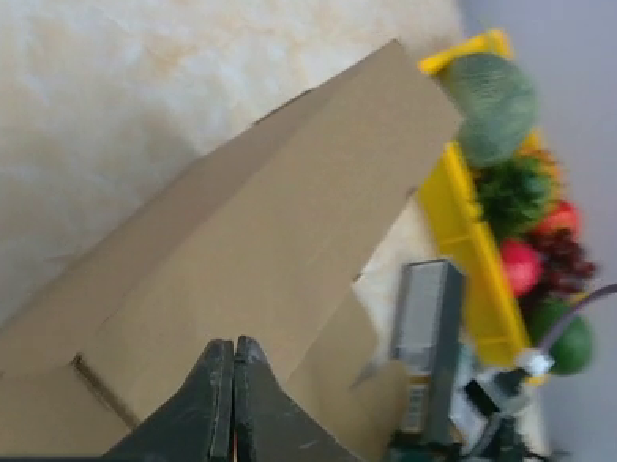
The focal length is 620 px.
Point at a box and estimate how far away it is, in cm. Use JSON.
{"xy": [256, 242], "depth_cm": 22.7}
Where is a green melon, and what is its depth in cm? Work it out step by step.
Location: (491, 90)
Opposite edges: (476, 53), (509, 157)
Size in pixels = √((509 - 476)² + (157 - 53)²) = 109 px
Physical size ≈ 11.1 cm
Distance = focal length · physical size / size in pixels = 620 · 11.1 / 109 = 63.1 cm
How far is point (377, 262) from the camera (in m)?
0.606
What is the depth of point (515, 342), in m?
0.658
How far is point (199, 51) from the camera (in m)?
0.487
